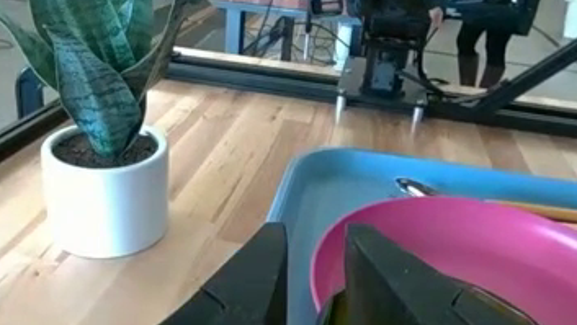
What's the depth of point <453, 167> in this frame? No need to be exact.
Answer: 55cm
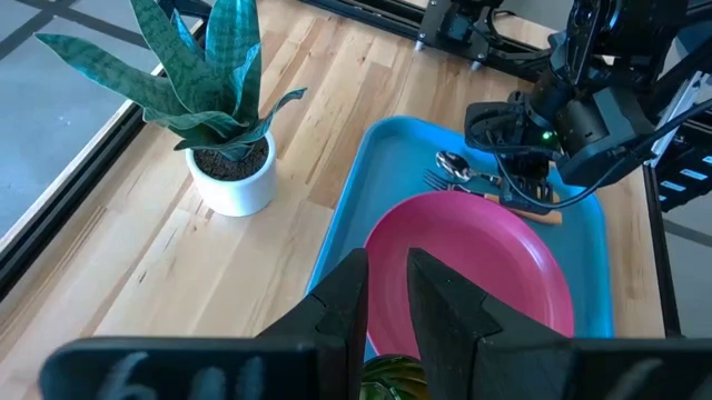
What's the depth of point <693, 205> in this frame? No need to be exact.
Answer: 185cm
